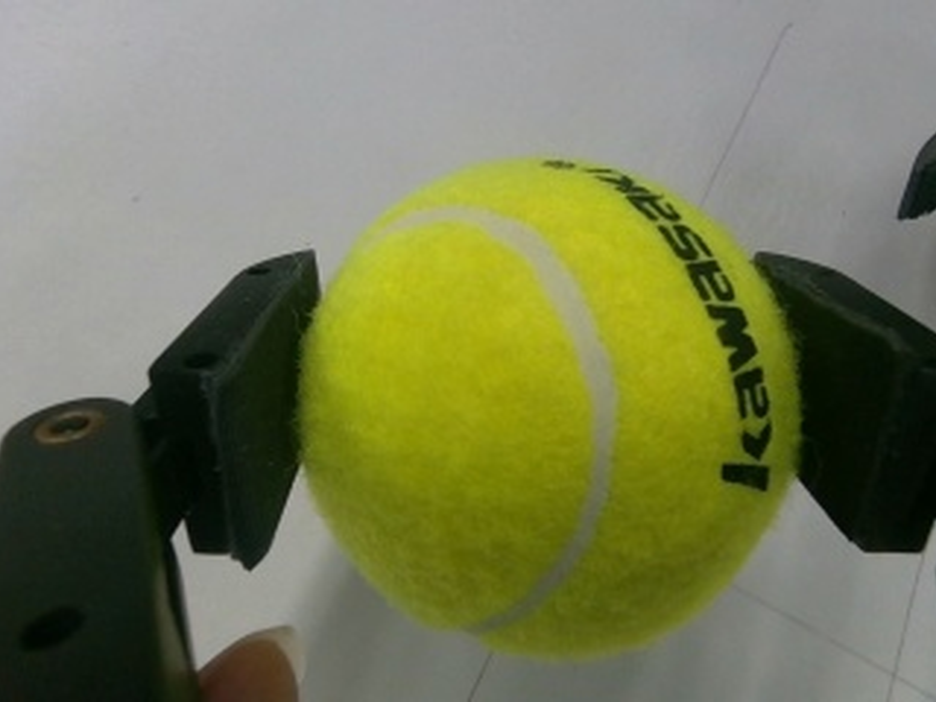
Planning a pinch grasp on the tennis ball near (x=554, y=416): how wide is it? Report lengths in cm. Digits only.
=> 6.7
